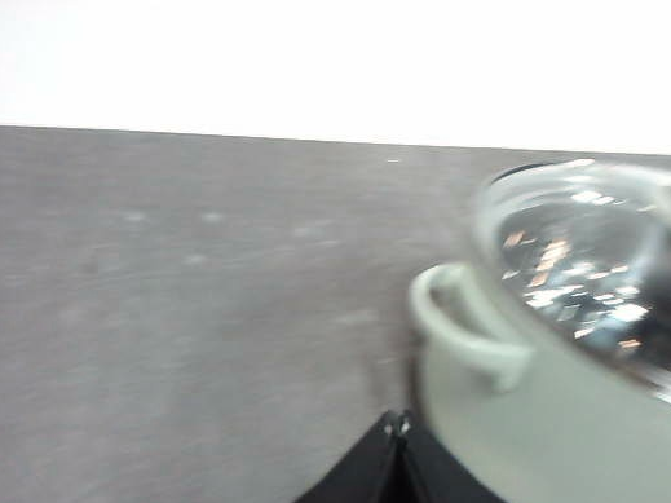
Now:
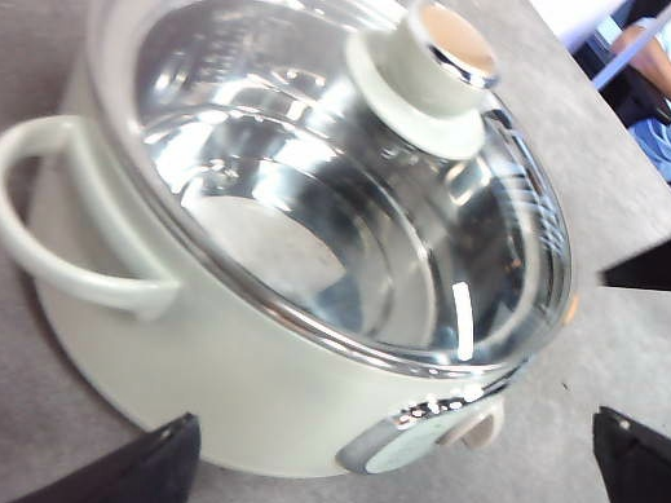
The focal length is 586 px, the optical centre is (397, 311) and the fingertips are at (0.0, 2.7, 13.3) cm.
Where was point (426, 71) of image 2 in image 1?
out of view
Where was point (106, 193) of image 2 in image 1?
[485, 301]
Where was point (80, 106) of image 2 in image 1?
[465, 256]
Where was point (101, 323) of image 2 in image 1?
[469, 402]
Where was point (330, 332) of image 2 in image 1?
[670, 387]
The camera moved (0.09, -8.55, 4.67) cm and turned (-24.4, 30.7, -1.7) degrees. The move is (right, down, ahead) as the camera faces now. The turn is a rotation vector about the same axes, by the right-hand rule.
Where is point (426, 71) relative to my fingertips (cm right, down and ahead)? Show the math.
Same point in image 1: out of view, so can't triangulate
Depth by eye ≈ 22.6 cm
Right of the camera = (x - centre x) * depth / focal length = (426 - 397) * 22.6 / 586 = 1.1 cm
Down from the camera = (y - centre y) * depth / focal length = (71 - 311) * 22.6 / 586 = -9.3 cm
From the fingertips = (right, down, depth) - fingertips = (1.1, -9.3, 22.6) - (0.0, 2.7, 13.3) = (1.1, -12.0, 9.3) cm
Between the fingers? no
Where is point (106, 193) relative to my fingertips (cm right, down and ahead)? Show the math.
Same point in image 1: (485, 301)
Lens distortion: small
Without the rotation = (485, 301) rotated by (24.4, -30.7, 1.7) degrees = (149, 13)
Parallax in y = 13 - 193 = -180 px
Pixels from centre = 13 - 311 = -298 px
Depth = (focal length * move down - pixels from centre * move ahead) / parallax = (586 * (-8.55) - (-298) * 4.67) / (-180) = (-5010.3 - (-1391.66)) / (-180) = -3618.64 / (-180) = 20.1 cm
Right of the camera = (x - centre x) * depth / focal length = (106 - 397) * 20.1 / 586 = -10.0 cm
Down from the camera = (y - centre y) * depth / focal length = (193 - 311) * 20.1 / 586 = -4.0 cm
From the fingertips = (right, down, depth) - fingertips = (-10.0, -4.0, 20.1) - (0.0, 2.7, 13.3) = (-10.0, -6.7, 6.8) cm
Between the fingers? no
